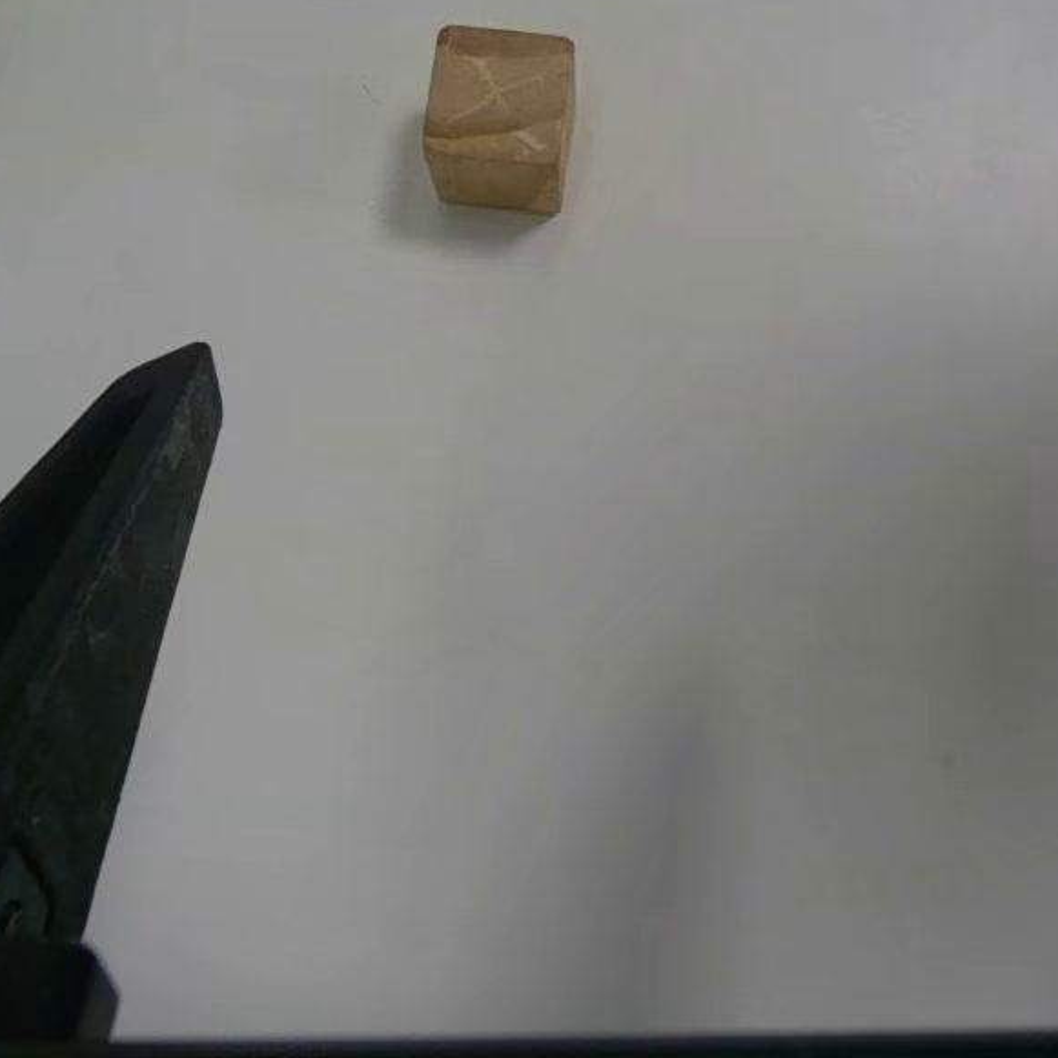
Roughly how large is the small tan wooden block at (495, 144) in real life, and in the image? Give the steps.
True size ≈ 3.2 cm
Endpoints: (488, 206), (509, 32)
Apparent size = √((509 − 488)² + (206 − 32)²) = 175 px
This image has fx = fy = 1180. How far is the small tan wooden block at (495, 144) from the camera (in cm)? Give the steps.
Distance from the camera = focal length × true size / apparent size = 1180 × 3.2 / 175 = 21.6 cm
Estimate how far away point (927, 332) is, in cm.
22.8
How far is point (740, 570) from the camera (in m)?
0.221
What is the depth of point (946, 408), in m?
0.225
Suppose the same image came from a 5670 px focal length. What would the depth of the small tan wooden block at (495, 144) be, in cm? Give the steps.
Distance from the camera = focal length × true size / apparent size = 5670 × 3.2 / 175 = 103.7 cm
